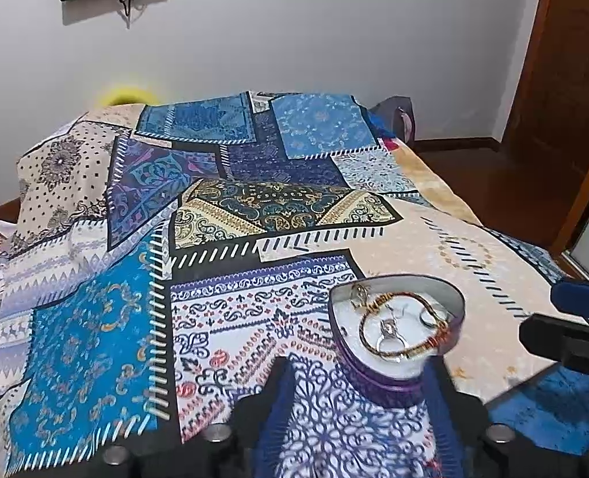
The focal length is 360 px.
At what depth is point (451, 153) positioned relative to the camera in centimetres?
191.9

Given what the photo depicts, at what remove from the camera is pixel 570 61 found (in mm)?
1254

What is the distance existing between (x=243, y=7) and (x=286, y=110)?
0.750 metres

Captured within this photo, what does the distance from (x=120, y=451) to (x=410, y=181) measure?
2.101 ft

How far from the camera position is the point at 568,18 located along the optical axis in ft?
3.824

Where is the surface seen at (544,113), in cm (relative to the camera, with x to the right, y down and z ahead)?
(133.9, -75.5, 152.4)

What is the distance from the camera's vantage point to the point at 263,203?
375mm

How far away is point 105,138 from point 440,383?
24.21 inches

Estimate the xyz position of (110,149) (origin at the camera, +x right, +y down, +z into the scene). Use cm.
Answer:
(-30.7, -15.1, 51.8)

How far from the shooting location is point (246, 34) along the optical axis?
122.0 cm

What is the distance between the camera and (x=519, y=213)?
1500 millimetres

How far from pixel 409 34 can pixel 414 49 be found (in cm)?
8.3

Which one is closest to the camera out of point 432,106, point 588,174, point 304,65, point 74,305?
point 74,305

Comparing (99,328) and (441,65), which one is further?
(441,65)

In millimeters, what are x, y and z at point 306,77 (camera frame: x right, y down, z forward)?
(27, -695, 1415)

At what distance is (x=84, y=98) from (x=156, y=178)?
983 mm

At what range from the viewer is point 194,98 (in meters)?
1.314

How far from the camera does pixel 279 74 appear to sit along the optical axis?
137.3 centimetres

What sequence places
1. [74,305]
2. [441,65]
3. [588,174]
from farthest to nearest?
[441,65]
[588,174]
[74,305]

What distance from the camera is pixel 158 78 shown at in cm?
120.6

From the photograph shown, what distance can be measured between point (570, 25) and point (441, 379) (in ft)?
6.844

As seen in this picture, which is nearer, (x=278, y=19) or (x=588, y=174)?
(x=588, y=174)

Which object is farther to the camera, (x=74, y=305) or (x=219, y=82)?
(x=219, y=82)
